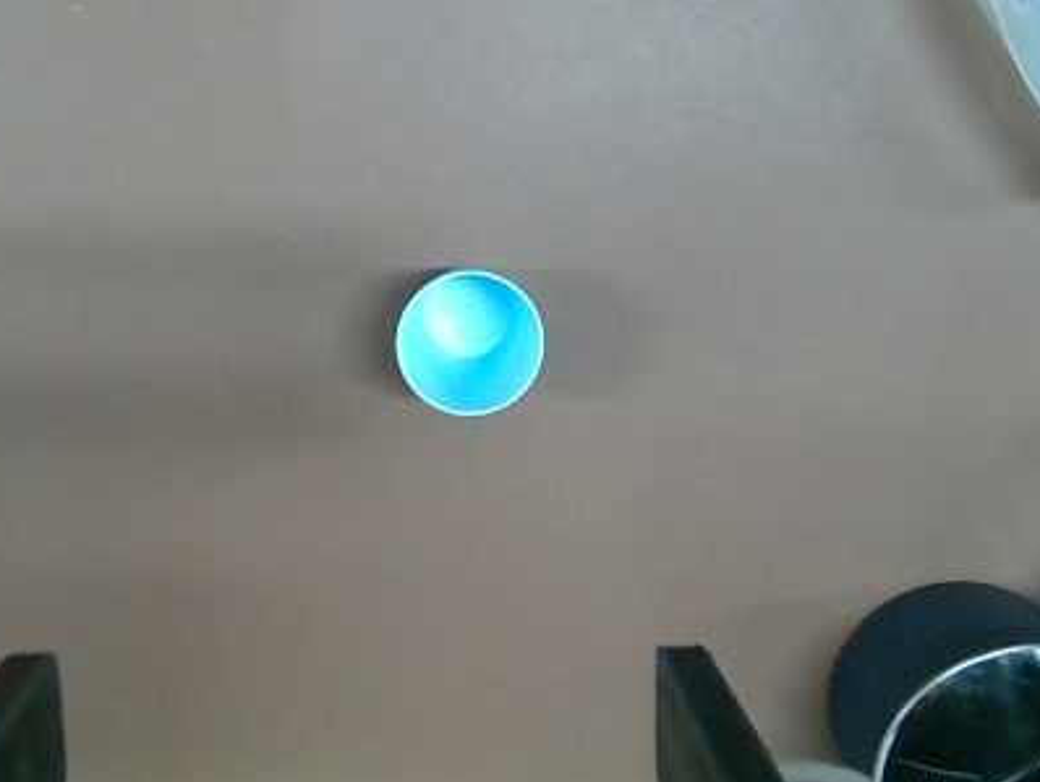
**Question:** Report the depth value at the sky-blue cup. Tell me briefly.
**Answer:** From the lens, the sky-blue cup is about 59.8 cm away.

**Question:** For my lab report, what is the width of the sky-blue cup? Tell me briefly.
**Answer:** A grasp on the sky-blue cup requires a jaw opening of about 8.4 cm.

